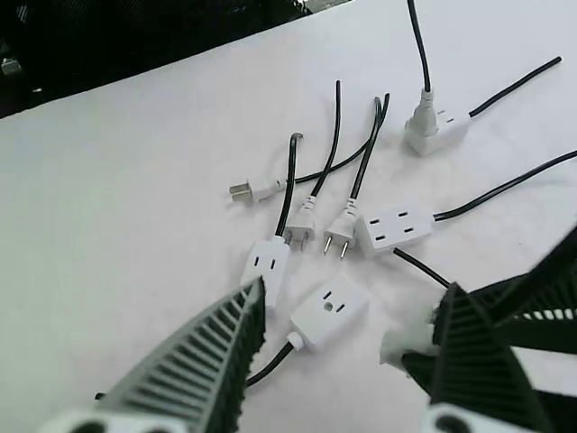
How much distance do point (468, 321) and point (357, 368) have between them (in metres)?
0.159

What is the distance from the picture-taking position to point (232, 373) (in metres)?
0.092

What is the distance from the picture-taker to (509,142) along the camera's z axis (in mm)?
326

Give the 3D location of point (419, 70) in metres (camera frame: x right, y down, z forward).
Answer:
(0.122, -0.138, 0.384)

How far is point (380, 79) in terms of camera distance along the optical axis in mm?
386

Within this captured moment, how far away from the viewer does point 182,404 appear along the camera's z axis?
8.1 cm

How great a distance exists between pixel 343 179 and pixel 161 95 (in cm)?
22.1

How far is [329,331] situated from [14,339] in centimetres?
22.7

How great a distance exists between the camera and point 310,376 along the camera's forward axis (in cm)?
25.1

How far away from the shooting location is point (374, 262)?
0.940ft

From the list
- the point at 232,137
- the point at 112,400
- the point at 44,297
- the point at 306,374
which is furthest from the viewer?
the point at 232,137

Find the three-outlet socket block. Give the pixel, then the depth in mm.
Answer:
[398, 228], 282 mm

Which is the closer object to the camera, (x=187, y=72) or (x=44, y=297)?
(x=44, y=297)

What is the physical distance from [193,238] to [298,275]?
91 millimetres

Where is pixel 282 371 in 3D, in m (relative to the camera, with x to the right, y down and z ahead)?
(-0.004, 0.096, 0.256)

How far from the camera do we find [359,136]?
1.154 ft

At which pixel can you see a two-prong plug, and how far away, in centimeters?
(340, 238), 29.7 centimeters

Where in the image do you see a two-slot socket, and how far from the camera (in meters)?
(267, 261), 0.293 meters

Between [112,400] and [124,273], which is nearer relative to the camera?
[112,400]

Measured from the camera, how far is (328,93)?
38.7 centimetres

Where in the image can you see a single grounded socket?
(328, 309)
